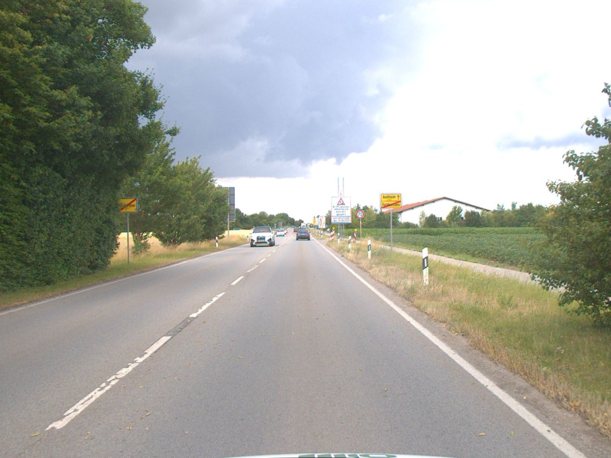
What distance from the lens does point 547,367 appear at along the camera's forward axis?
6327 mm

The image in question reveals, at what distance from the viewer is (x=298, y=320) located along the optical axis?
10.5 meters

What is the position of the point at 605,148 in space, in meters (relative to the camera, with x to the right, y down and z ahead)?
(3.21, -0.82, 6.54)

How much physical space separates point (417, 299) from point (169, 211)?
33.3 meters

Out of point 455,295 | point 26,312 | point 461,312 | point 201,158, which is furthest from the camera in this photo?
point 201,158

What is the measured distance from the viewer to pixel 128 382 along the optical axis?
20.2ft

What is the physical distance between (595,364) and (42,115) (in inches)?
495

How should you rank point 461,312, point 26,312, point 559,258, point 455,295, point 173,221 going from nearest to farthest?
point 559,258
point 461,312
point 26,312
point 455,295
point 173,221

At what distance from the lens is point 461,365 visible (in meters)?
7.04

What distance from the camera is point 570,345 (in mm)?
7506

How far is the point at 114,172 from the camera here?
823 inches

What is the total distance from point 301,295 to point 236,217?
170ft

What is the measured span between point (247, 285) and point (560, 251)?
30.6 feet

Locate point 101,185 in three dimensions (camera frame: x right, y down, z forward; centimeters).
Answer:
(-728, -148, 2206)

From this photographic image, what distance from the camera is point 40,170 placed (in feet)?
52.5

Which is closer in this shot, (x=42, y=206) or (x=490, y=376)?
(x=490, y=376)

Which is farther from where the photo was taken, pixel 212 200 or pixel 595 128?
pixel 212 200

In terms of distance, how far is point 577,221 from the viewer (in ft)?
25.4

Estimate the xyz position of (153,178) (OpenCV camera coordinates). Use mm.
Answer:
(-8205, -2633, 33391)

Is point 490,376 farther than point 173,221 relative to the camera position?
No

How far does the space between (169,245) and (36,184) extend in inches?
1112

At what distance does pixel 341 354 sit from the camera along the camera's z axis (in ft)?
24.7

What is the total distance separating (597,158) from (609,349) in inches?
90.0
